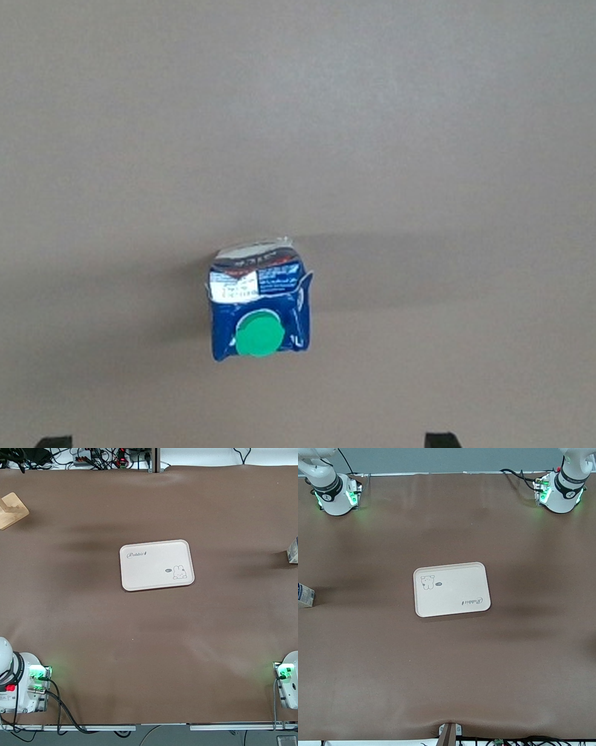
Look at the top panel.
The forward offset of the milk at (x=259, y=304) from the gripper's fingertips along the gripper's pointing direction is 0.25 meters.
